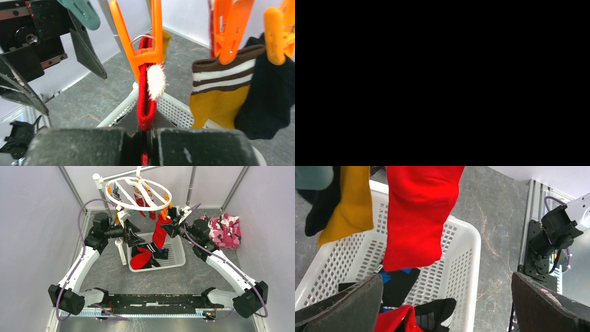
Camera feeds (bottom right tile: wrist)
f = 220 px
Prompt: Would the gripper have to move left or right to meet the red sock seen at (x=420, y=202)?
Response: left

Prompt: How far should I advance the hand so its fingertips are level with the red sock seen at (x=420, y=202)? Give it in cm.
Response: approximately 8.2cm

